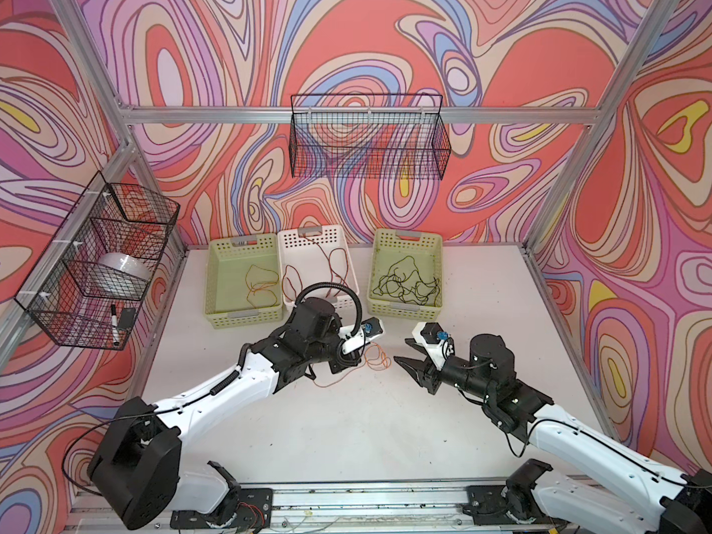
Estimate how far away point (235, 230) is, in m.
1.22
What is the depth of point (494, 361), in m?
0.59
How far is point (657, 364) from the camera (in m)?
0.78
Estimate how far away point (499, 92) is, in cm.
92.0
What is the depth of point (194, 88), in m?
0.89
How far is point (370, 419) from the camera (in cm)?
86.7
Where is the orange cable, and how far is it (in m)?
(263, 289), 1.097 m
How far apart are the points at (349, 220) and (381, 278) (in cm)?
23.1
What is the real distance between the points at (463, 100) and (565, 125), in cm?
30.0
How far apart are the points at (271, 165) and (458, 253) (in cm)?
67.3
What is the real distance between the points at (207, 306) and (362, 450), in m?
0.54
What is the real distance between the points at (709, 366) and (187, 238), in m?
1.35
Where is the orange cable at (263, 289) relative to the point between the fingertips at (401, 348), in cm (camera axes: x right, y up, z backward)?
-36.1, 11.9, -31.5
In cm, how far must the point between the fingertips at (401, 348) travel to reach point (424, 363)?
8.9
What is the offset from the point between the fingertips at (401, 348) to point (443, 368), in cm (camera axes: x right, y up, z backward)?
6.6, -2.2, 8.7
